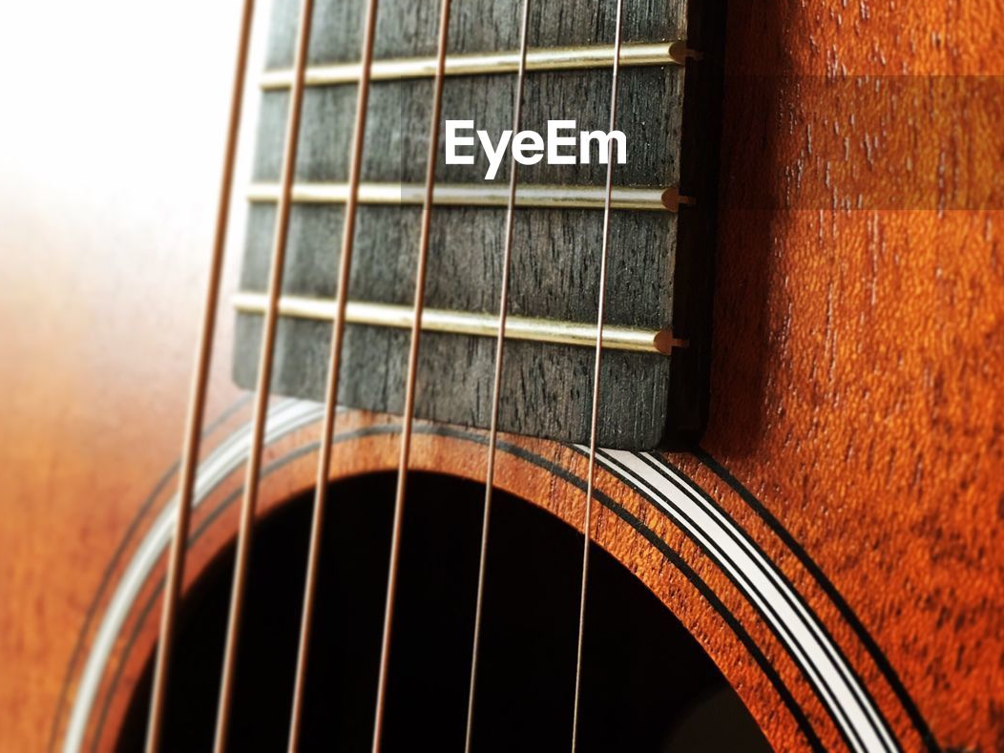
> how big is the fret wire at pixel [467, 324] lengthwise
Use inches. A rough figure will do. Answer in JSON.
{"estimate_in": 2}
